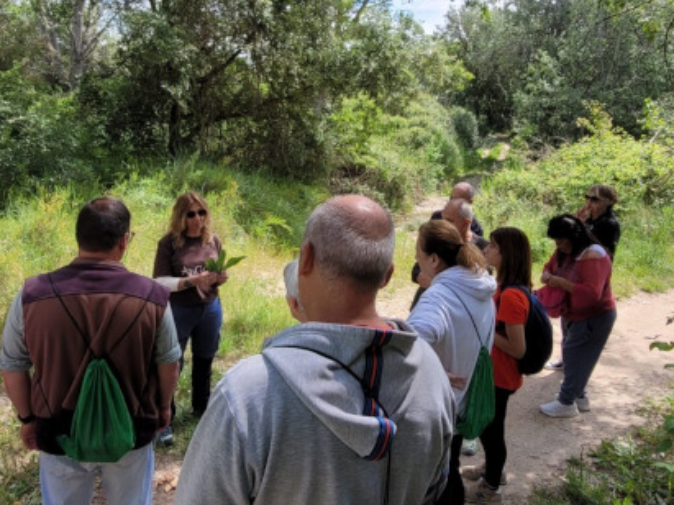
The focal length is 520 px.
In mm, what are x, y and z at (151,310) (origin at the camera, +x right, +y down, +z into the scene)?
(-771, 234, 2143)

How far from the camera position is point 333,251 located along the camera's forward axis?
49.7 inches

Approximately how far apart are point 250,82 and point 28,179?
18.0 feet

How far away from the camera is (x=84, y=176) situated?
31.4 feet

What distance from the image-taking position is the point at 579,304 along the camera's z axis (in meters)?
4.06

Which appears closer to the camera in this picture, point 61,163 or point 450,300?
point 450,300

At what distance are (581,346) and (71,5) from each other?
10.8 meters

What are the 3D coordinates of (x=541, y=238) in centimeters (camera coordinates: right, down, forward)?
(401, -32, 1042)

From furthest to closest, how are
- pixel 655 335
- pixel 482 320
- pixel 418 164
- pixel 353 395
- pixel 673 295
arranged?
pixel 418 164 → pixel 673 295 → pixel 655 335 → pixel 482 320 → pixel 353 395

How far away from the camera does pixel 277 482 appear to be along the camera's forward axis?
1165 millimetres

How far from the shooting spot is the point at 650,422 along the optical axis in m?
4.68

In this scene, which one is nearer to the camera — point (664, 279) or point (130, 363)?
point (130, 363)

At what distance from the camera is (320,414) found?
1104mm

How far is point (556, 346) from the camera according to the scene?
20.6 feet

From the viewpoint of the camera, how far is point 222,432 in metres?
1.15

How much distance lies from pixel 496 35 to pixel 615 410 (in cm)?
2511

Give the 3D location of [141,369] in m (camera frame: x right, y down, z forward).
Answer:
(-0.82, 0.48, 2.19)

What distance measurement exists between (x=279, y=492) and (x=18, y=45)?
765 inches

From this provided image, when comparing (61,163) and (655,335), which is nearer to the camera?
(655,335)

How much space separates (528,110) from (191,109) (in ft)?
53.0

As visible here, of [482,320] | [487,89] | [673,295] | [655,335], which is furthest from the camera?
[487,89]

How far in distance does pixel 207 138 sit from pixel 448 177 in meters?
10.5

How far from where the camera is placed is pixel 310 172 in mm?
14758
